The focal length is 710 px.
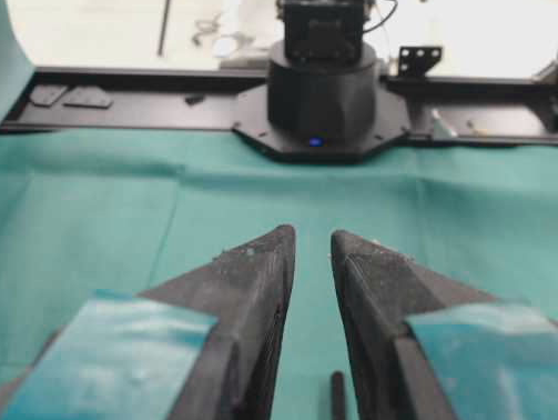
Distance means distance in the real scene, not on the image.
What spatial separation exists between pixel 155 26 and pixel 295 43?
54.77 inches

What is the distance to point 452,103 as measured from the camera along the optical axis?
90.1 cm

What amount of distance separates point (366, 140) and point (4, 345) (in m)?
0.421

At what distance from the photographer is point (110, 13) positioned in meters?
2.117

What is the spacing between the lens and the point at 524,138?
814 mm

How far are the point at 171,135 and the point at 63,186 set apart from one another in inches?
5.32

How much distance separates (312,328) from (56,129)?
421 millimetres

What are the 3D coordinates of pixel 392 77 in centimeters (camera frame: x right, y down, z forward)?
(14.8, -17.4, 92.4)

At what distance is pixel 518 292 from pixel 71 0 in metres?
1.988

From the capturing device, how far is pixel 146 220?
2.224ft

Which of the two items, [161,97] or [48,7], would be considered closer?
[161,97]

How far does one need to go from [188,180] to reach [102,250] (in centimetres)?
13.1

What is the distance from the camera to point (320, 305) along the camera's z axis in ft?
1.919

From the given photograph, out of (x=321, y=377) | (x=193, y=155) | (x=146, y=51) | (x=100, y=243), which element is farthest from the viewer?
(x=146, y=51)

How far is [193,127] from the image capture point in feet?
2.686

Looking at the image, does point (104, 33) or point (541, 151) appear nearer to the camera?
point (541, 151)

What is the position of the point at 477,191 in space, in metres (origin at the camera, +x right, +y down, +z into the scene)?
(0.204, -0.019, 0.719)

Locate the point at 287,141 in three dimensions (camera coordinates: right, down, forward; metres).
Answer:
(0.010, -0.074, 0.764)

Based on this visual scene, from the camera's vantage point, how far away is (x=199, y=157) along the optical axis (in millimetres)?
760

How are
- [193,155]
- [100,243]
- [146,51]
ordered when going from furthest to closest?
1. [146,51]
2. [193,155]
3. [100,243]

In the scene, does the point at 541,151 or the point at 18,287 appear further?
the point at 541,151

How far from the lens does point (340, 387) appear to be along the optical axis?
1.639 ft

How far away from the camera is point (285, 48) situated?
744 millimetres
